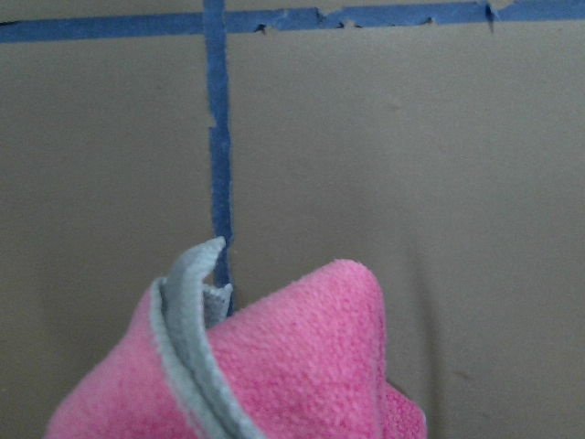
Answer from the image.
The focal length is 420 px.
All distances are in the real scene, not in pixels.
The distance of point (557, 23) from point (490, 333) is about 0.145 meters.
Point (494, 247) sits 0.192 meters from the camera.
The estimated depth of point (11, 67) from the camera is 0.187 meters.
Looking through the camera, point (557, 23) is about 0.193 meters away.
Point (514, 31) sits 0.193 meters from the camera.
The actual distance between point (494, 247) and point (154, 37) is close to 0.180 meters.
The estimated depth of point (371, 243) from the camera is 0.190 meters.
